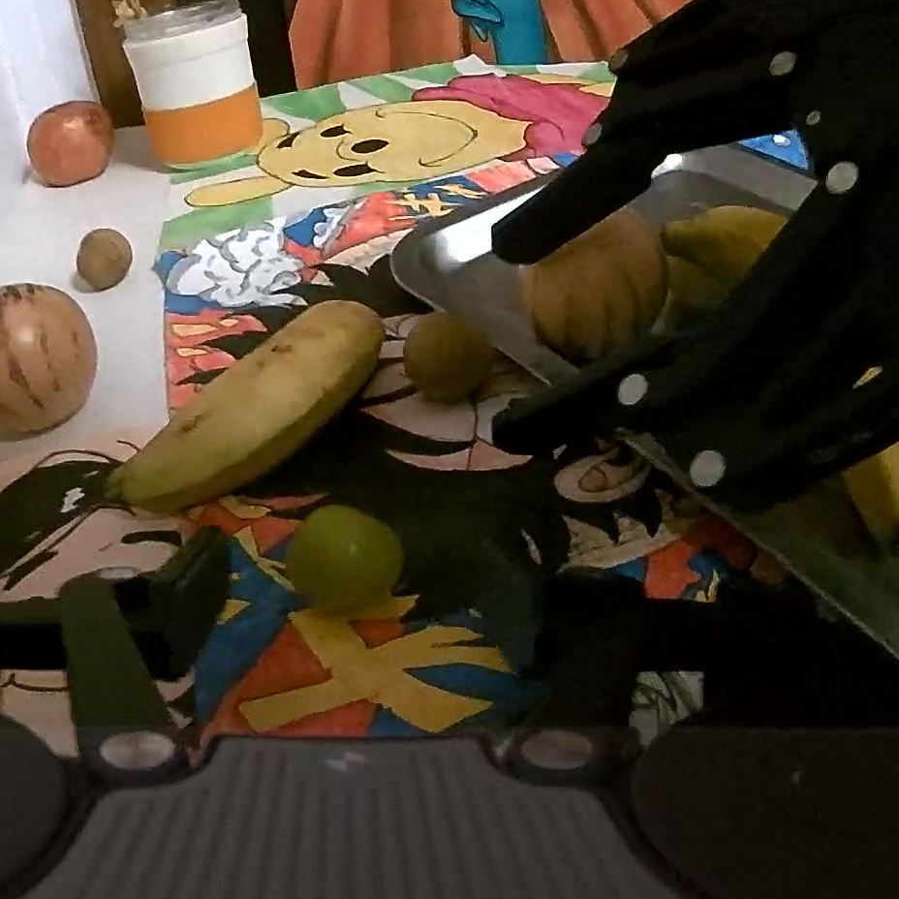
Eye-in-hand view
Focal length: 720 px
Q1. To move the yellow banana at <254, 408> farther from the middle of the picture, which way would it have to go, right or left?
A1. left

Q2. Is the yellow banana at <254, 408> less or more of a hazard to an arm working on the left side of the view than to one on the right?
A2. more

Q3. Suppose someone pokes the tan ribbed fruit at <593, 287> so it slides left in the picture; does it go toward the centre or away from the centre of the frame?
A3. toward the centre

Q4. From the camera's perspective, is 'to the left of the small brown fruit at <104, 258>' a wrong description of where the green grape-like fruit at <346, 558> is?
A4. yes

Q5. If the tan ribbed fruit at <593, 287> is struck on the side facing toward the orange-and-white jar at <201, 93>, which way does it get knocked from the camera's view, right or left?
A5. right

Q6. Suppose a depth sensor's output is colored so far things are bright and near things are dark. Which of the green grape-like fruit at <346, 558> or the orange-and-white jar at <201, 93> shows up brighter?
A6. the orange-and-white jar

